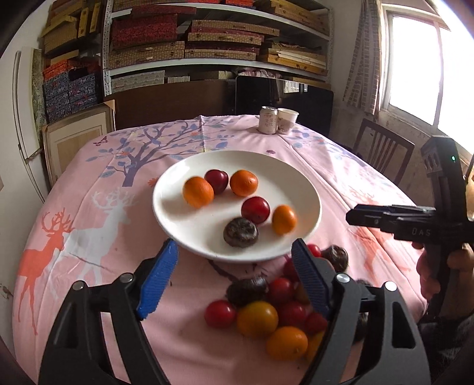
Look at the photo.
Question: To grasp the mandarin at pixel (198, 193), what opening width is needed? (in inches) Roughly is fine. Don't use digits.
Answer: two inches

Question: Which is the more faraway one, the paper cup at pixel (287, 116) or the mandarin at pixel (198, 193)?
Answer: the paper cup

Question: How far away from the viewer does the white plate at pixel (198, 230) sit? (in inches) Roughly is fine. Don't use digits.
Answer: nine inches

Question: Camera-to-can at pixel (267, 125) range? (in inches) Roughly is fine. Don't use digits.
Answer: twenty-three inches

